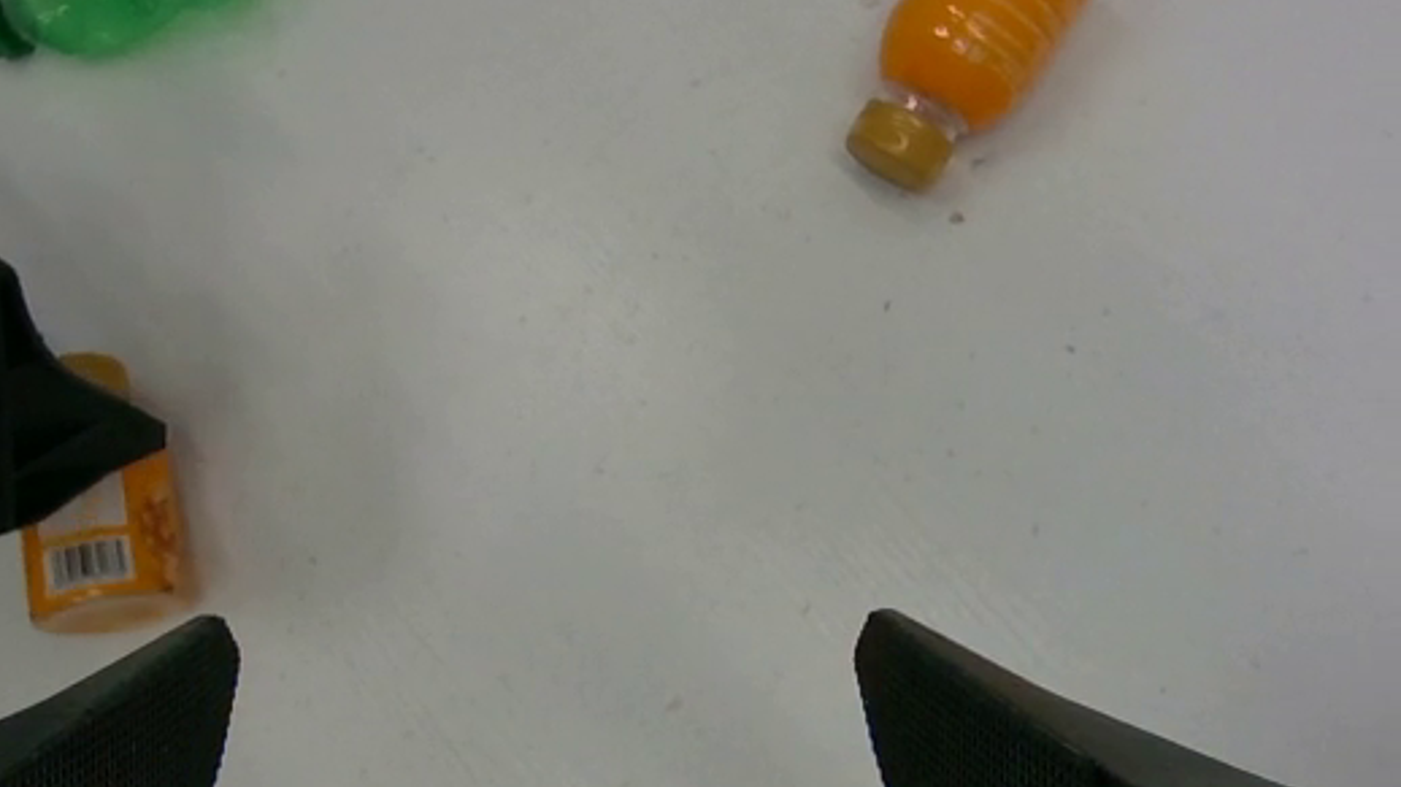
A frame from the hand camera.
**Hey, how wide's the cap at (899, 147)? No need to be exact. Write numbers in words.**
three centimetres

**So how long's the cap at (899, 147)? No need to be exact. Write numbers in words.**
four centimetres

